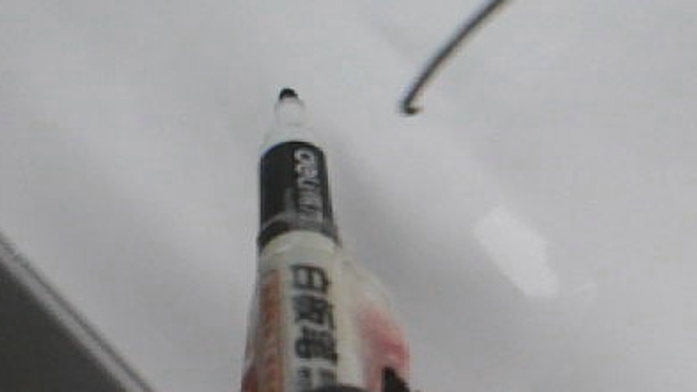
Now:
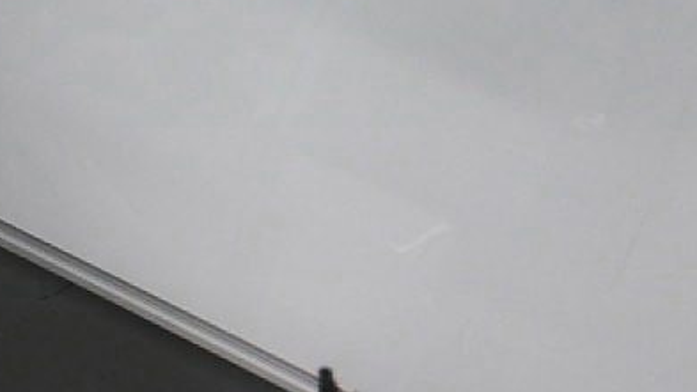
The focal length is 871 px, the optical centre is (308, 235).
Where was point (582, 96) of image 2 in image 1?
out of view
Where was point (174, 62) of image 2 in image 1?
hidden
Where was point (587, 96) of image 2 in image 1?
out of view
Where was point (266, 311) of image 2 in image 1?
out of view
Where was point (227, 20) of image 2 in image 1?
[403, 254]
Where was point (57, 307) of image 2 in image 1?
hidden
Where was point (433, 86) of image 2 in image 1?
out of view
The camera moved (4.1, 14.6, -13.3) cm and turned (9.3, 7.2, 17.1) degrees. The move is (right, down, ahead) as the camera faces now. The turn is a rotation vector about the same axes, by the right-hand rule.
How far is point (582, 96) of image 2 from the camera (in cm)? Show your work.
Same point in image 1: out of view, so can't triangulate
Estimated depth ~ 35.8 cm
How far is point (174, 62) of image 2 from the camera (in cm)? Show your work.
Same point in image 1: hidden, so can't triangulate
Estimated depth ~ 42.9 cm
